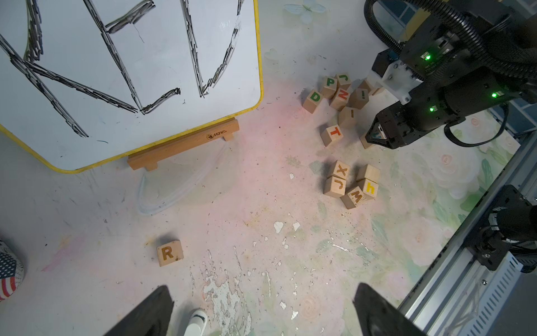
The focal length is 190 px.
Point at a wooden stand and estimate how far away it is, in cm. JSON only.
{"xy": [146, 159], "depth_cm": 30.8}
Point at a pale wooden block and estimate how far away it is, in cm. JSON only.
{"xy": [332, 134], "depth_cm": 38.5}
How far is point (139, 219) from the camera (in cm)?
33.3
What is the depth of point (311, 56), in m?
0.464
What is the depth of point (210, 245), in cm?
33.6
